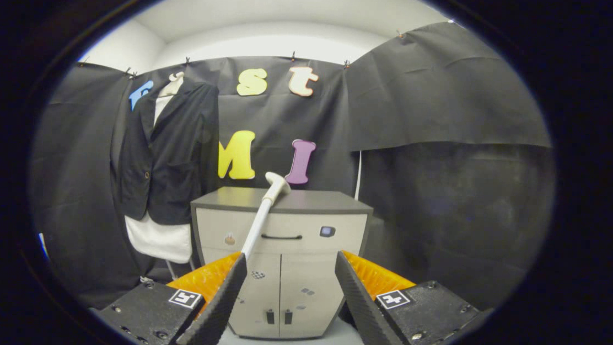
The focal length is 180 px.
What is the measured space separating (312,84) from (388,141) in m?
0.671

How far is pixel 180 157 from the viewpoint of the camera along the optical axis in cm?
49.0

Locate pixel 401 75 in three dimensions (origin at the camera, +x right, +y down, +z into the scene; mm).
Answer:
(484, -569, 664)

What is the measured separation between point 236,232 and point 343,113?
3.277ft

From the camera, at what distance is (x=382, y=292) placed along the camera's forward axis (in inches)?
2.76

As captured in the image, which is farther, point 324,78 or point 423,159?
point 324,78

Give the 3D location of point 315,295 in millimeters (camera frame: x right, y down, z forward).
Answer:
(45, 528, 514)

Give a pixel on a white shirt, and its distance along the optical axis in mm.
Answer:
(158, 240), 447 mm

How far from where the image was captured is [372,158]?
986 millimetres

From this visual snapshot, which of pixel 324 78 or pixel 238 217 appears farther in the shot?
pixel 324 78

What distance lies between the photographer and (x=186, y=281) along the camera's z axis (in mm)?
67

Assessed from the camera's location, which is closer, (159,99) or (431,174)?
(159,99)

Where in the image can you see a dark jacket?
(169,149)

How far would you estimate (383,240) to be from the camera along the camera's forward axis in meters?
0.867

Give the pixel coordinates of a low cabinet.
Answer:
[279, 249]

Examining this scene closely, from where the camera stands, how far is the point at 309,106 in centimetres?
106.7

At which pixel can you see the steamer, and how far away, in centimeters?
(265, 211), 44.1 centimeters

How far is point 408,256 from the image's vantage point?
699 millimetres

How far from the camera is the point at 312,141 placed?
1078 mm

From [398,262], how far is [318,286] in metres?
0.518

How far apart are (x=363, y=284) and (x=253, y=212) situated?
1.385 feet
